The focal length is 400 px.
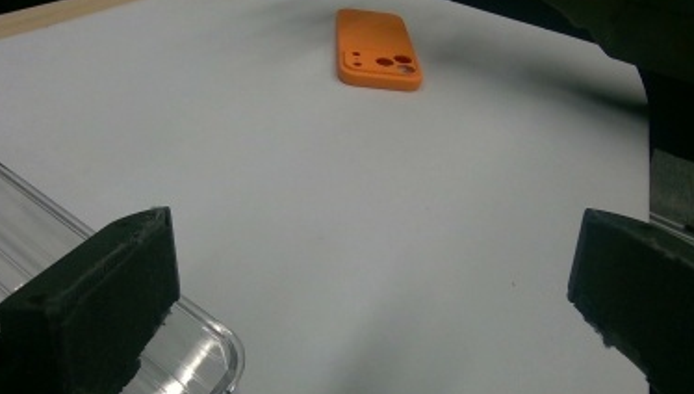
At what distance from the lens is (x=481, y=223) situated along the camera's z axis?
256 millimetres

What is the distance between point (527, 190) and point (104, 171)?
27.8 cm

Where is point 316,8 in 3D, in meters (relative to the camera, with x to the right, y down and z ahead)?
(-0.035, -0.217, 0.461)

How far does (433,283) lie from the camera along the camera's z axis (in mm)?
218

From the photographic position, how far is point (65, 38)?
34.1cm

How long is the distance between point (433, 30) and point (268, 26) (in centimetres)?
18.8

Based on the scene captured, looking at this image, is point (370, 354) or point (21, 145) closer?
point (370, 354)

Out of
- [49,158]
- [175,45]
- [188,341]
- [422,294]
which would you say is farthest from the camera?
[175,45]

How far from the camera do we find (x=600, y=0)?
348 mm

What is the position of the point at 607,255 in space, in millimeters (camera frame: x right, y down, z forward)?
(49, 11, 77)

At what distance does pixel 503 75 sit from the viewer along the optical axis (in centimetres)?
40.8

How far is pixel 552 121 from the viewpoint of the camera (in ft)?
1.172

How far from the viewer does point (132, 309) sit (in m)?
0.068

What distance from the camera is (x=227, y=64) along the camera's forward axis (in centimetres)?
34.9

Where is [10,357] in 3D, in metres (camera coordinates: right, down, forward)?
(-0.044, 0.021, 0.051)

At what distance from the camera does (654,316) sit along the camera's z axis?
0.069 m

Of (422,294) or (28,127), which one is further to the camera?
(28,127)

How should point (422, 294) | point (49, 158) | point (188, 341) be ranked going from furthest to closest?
point (49, 158)
point (422, 294)
point (188, 341)

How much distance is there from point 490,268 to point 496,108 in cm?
18.2

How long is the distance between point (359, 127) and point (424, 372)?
0.186m

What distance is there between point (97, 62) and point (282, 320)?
0.276m

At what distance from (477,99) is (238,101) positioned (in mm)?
211

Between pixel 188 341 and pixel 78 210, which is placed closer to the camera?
pixel 188 341
